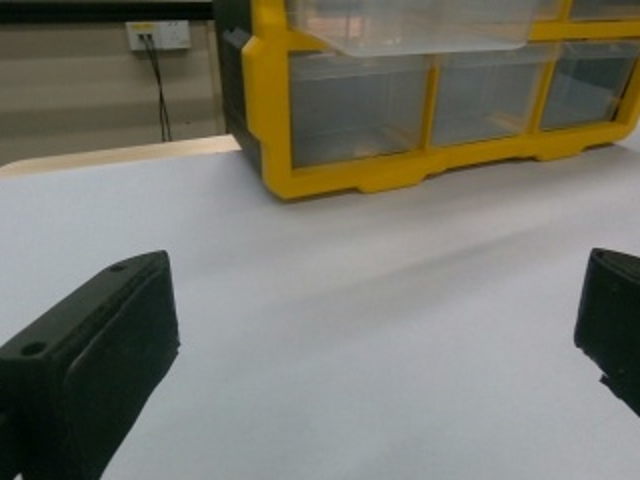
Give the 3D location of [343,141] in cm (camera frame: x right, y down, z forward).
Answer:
(1.8, -7.5, 33.0)

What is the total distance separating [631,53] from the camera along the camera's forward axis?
0.379 m

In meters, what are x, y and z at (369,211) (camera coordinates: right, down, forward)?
(0.036, -0.021, 0.321)

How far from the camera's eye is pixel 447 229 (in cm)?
30.1

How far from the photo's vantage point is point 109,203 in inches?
12.80

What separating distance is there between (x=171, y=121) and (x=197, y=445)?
1.348m

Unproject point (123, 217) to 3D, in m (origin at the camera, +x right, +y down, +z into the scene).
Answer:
(-0.138, -0.016, 0.309)

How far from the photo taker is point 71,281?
0.248m

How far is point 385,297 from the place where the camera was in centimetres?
23.9

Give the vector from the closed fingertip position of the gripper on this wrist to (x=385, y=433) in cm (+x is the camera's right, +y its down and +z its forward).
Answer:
(1.3, 6.9, 5.7)

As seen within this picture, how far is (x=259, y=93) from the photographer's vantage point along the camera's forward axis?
27.3 cm

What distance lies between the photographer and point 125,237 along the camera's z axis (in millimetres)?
287

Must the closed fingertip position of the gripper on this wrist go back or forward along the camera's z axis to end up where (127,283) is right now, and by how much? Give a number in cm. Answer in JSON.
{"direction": "back", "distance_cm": 3.6}

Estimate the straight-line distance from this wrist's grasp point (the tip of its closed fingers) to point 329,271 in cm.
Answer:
14.6

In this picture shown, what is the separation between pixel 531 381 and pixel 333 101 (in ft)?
0.721

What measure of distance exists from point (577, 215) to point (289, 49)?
0.791ft

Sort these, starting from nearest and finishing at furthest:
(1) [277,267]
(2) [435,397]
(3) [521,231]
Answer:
(2) [435,397]
(1) [277,267]
(3) [521,231]

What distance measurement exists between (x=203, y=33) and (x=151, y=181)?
108.8cm

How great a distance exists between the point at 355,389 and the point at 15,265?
8.44 inches

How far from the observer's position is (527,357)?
20.4cm

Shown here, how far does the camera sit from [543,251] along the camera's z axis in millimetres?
281

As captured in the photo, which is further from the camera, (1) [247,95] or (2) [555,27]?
(2) [555,27]

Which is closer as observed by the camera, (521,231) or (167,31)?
(521,231)

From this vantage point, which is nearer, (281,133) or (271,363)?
(271,363)

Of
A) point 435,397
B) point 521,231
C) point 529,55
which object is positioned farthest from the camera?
point 529,55

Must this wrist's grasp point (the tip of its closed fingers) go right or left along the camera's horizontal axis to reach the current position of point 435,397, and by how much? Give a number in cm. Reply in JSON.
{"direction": "right", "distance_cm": 3.7}

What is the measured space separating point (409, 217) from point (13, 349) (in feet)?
0.914
